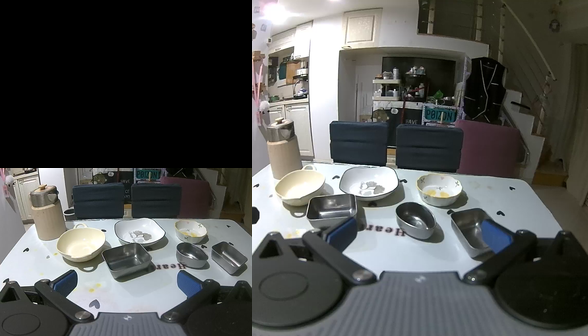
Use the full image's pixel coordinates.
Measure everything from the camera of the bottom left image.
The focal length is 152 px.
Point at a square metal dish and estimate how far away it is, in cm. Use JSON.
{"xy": [126, 259], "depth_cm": 52.4}
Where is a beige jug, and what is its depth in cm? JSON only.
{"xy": [48, 213], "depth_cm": 56.4}
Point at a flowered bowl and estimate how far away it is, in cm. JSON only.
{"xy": [190, 230], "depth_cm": 68.0}
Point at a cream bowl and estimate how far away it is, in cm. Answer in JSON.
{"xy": [80, 244], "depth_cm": 59.7}
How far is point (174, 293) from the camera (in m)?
0.394
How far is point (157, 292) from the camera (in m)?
0.400
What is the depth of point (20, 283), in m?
0.396
